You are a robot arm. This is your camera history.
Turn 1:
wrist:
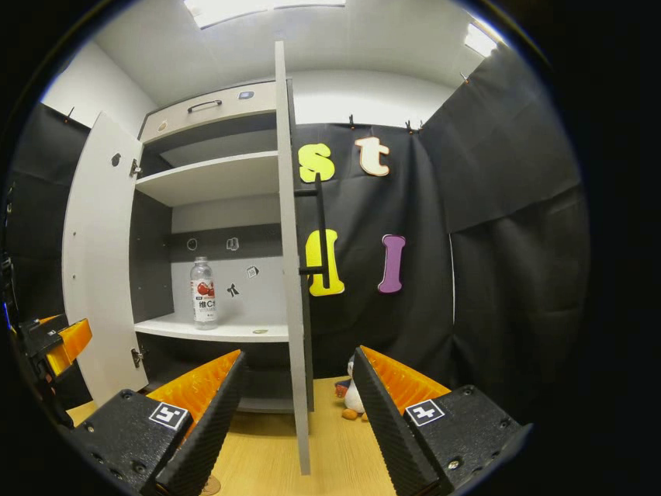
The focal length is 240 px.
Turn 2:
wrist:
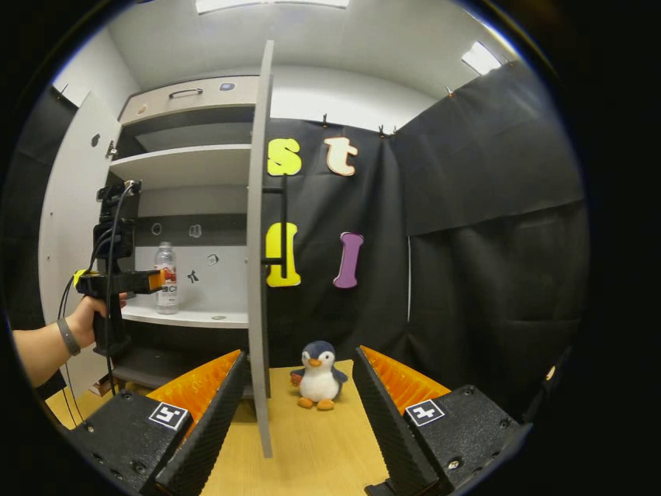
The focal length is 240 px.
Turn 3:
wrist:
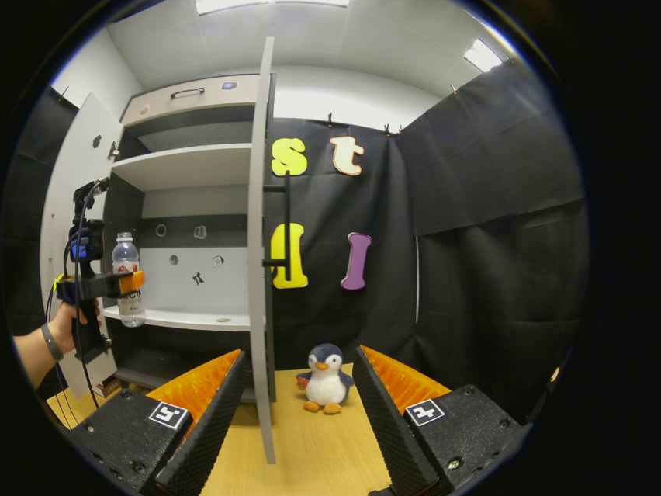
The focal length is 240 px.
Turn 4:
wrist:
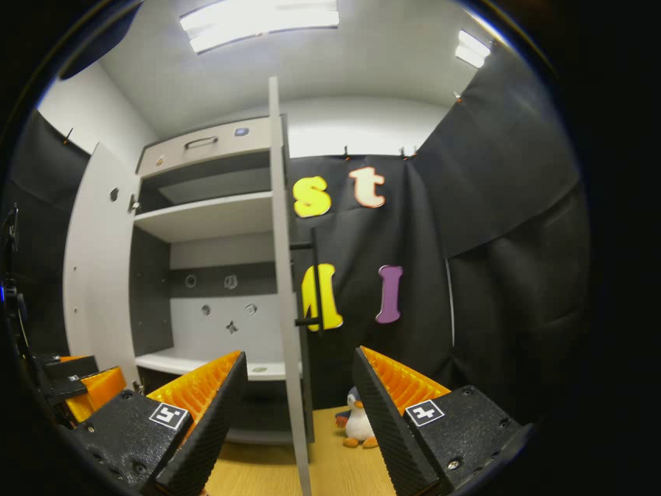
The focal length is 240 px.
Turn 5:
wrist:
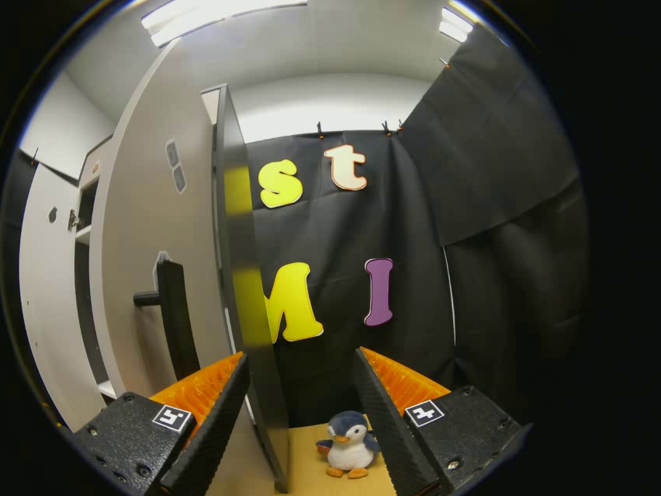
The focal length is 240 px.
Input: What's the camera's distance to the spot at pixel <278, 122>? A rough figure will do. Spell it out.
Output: ninety-eight centimetres
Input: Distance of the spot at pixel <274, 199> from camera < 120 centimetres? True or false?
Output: true
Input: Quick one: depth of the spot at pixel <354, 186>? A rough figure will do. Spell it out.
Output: ninety-four centimetres
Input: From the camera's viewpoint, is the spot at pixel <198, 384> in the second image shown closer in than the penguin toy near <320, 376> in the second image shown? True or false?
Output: true
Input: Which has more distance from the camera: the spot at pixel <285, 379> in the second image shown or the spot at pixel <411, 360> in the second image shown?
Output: the spot at pixel <411, 360> in the second image shown
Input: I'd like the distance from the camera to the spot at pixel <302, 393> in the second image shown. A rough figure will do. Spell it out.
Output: fifty-one centimetres
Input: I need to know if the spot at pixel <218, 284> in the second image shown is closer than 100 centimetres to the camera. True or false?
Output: true
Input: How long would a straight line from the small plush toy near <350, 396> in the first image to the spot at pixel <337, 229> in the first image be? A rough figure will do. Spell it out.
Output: seventy-four centimetres
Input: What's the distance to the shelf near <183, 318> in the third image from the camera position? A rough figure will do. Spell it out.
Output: forty-three centimetres
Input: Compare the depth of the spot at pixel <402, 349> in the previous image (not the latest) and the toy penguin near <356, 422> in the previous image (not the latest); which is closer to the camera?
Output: the toy penguin near <356, 422> in the previous image (not the latest)
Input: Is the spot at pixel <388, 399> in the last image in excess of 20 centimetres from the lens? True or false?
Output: false
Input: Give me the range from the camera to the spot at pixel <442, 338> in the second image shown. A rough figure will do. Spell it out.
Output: ninety-two centimetres
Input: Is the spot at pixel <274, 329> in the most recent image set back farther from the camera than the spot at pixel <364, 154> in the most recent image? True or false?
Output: false
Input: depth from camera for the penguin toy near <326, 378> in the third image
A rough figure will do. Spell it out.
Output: fifty-two centimetres
